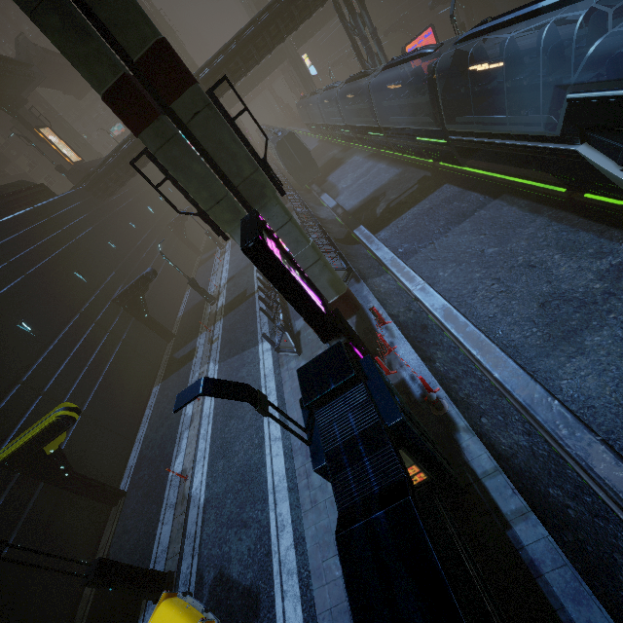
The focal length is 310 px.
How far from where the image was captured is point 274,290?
16.6 m

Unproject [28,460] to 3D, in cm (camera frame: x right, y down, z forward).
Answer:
(-1041, 550, 1147)

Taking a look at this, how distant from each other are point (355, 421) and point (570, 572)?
4.28 metres

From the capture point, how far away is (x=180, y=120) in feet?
29.2

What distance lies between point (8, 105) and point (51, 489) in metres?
38.5

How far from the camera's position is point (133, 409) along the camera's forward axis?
18000 millimetres

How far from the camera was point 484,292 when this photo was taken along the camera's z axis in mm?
11227

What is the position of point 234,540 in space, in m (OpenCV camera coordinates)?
(-2.27, 6.73, 9.15)

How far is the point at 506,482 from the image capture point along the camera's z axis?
6367 mm

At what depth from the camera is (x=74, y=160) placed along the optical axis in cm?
3450

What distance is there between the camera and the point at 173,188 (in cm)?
4759

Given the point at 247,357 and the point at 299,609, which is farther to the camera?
the point at 247,357

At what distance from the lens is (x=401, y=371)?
969cm

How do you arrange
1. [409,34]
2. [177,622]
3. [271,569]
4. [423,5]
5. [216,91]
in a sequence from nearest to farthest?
[177,622], [271,569], [216,91], [423,5], [409,34]

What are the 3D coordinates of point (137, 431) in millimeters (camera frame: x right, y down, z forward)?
(-9596, 6639, 17203)

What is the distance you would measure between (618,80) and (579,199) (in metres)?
4.45

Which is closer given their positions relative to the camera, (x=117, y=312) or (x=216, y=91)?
(x=117, y=312)

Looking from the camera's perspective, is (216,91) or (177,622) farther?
(216,91)

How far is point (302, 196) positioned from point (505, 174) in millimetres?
19711

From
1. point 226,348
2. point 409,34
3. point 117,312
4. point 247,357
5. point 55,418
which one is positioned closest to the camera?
point 55,418

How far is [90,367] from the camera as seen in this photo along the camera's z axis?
1695 cm

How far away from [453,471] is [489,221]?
11265 mm

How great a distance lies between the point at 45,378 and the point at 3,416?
2.47m
